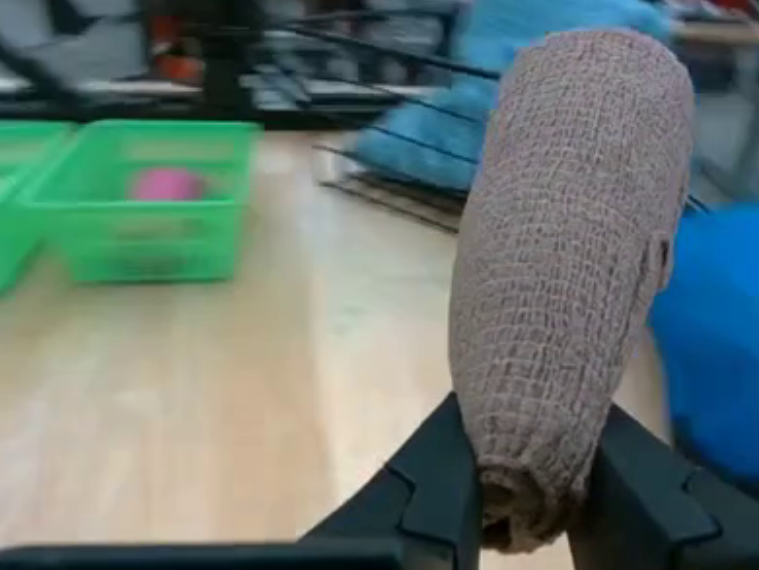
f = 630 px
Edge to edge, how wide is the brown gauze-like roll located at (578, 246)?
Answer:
0.031 metres
